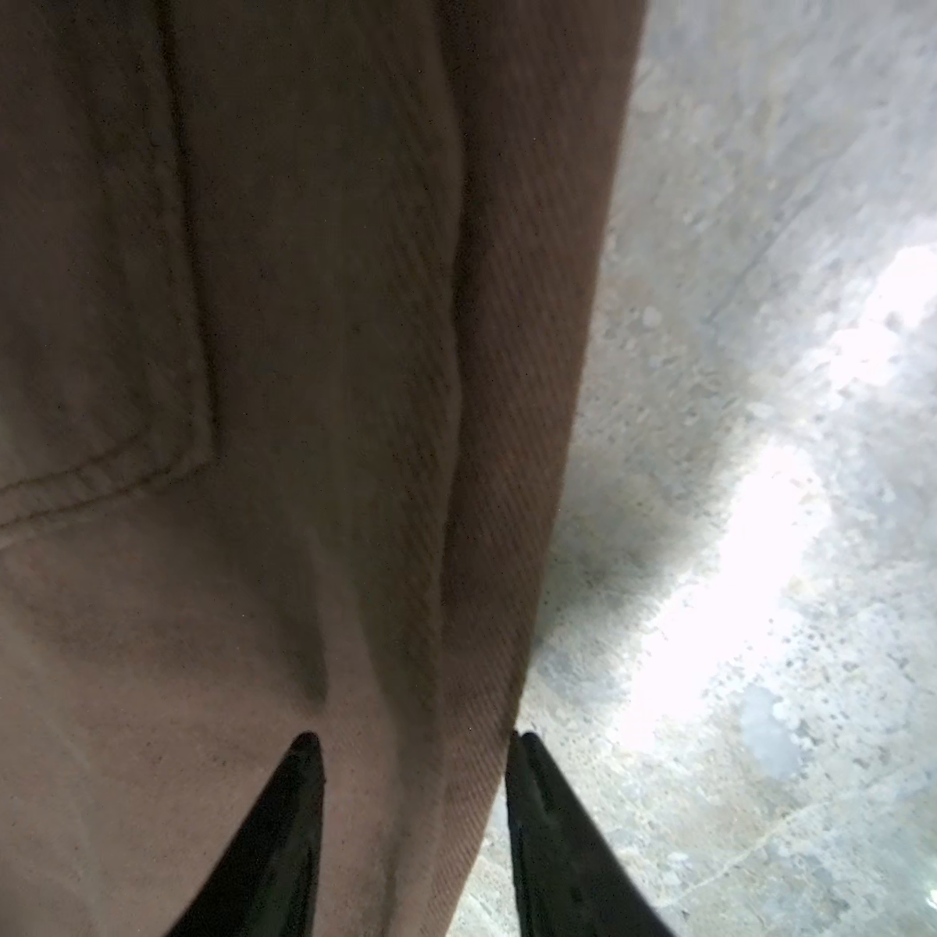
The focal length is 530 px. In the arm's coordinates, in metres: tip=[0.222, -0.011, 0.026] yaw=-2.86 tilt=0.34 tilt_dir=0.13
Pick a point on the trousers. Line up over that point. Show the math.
Trousers: at (49, 325)
Going straight down, the gripper lands at: (415, 739)
Offset right in the image ~ -0.055 m
Offset up in the image ~ 0.070 m
Image right, in the arm's axes = (cos(yaw), sin(yaw)) = (cos(-2.86), sin(-2.86)) = (-0.961, -0.278)
Image up, in the arm's axes = (-sin(yaw), cos(yaw)) = (0.278, -0.961)
Move = offset right * image right + offset up * image up = -0.055 * (-0.961, -0.278) + 0.070 * (0.278, -0.961) = (0.072, -0.052) m
Target = tip + move = (0.222, -0.011) + (0.072, -0.052) = (0.294, -0.063) m
Distance to move = sqrt(0.072**2 + (-0.052)**2) = 0.089 m
Lined up before moving (within 0.02 m)? 0.089 >= 0.02, so no
